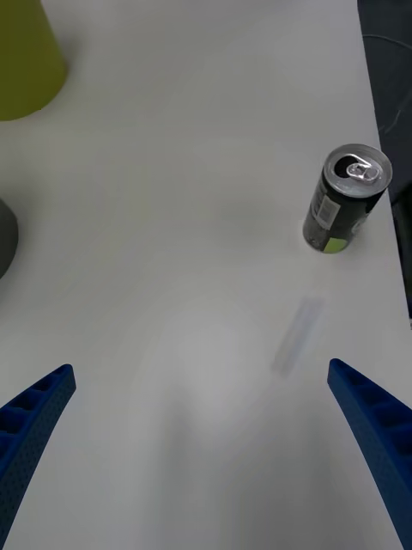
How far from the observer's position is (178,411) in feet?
1.03

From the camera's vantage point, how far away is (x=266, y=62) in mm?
468

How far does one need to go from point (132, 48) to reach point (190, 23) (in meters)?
0.10

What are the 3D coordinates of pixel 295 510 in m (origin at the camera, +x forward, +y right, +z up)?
(0.277, 0.075, -0.194)

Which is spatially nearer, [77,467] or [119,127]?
[77,467]

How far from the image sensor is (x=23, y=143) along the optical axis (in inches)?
18.06

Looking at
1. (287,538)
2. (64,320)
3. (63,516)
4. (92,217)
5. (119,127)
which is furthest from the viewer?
(119,127)

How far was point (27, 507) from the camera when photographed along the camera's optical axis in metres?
0.30

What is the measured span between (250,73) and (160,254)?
29.4 centimetres

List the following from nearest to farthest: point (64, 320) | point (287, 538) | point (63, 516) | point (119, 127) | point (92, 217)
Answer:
point (287, 538)
point (63, 516)
point (64, 320)
point (92, 217)
point (119, 127)

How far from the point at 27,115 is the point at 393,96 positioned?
151.7 centimetres

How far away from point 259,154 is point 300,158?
0.163ft

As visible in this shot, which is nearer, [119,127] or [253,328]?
[253,328]

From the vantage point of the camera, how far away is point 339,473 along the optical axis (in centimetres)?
28.3

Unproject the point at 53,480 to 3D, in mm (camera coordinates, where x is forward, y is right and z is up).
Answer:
(305, -138, -186)

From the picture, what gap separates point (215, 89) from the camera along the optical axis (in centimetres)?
45.9

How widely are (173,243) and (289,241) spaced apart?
0.419 ft

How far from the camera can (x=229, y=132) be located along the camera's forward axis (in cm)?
43.0

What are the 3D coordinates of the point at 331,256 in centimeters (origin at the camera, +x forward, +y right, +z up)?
(35.4, 13.4, 2.1)

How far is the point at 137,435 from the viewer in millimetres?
312

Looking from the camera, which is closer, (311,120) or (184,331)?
(184,331)

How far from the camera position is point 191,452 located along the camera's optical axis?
30.2 cm

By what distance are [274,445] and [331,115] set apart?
1.268 feet
